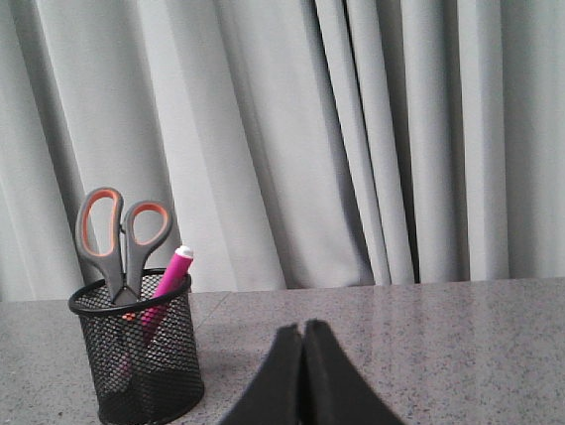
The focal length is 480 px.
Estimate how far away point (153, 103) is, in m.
0.632
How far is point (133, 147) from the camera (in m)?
0.636
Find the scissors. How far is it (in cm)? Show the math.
Pixel: (124, 288)
Edges: (76, 225), (146, 257)
Span in pixels = sqrt((146 - 76)**2 + (257 - 225)**2) = 77 px
Actual span ~ 6.2 cm
Depth = focal length * actual span / span in pixels = 480 * 6.2 / 77 = 38.6 cm
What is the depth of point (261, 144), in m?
0.624
